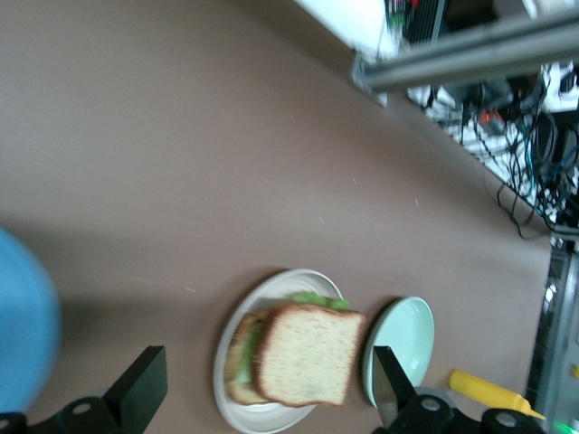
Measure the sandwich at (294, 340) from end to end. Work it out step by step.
True size ~ 12.5 cm
Opposite edges: (292, 406), (296, 294)
Apparent size = sqrt((296 - 292)**2 + (406 - 294)**2) = 112 px
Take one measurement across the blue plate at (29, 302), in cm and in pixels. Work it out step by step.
True size ~ 12.3 cm
Opposite edges: (29, 252), (29, 405)
Apparent size = 405 - 252 = 153 px
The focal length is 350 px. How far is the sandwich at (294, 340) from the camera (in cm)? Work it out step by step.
Depth = focal length * true size / apparent size = 350 * 12.5 / 112 = 39.1 cm
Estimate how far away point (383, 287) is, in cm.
58.5
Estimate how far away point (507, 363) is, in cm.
110.7
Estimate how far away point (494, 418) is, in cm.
9.6
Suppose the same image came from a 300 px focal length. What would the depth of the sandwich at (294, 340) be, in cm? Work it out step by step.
Depth = focal length * true size / apparent size = 300 * 12.5 / 112 = 33.5 cm
